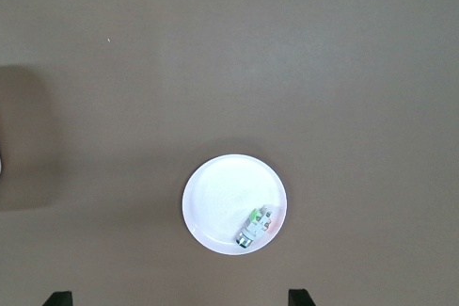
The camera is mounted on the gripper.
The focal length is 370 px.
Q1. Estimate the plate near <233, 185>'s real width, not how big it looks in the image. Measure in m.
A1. 0.184 metres

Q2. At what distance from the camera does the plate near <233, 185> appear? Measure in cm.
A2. 65.0 centimetres

